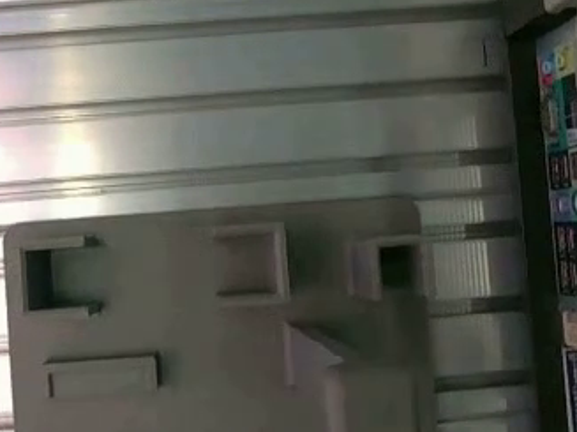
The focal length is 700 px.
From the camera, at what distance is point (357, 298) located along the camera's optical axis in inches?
14.65

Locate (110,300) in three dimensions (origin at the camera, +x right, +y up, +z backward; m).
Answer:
(-0.091, -0.044, -0.352)

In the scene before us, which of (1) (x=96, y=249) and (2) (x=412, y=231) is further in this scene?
(2) (x=412, y=231)

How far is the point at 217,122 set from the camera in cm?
37.0

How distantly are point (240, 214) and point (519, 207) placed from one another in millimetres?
150

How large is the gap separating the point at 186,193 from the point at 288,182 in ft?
0.18

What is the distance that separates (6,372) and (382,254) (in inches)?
7.97

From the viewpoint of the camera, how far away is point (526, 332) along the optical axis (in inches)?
15.39

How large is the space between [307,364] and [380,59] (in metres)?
0.17

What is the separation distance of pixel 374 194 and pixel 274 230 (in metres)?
0.08

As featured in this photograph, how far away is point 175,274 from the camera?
1.170 feet

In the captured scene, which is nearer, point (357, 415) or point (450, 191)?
point (357, 415)

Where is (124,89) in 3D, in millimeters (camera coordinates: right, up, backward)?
(-87, 67, -363)

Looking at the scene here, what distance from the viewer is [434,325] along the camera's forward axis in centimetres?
38.4

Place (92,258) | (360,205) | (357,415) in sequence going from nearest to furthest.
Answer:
(357,415) → (92,258) → (360,205)

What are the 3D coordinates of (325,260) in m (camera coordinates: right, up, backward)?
(0.018, -0.023, -0.370)

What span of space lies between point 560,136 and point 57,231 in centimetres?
25.6

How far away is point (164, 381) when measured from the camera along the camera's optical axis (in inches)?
13.92

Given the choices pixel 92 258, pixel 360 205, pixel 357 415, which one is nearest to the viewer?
pixel 357 415

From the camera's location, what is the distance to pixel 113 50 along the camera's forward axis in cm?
36.3

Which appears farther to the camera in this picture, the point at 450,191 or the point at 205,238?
the point at 450,191

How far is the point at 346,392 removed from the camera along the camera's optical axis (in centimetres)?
22.9

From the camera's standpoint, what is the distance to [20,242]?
1.017 ft
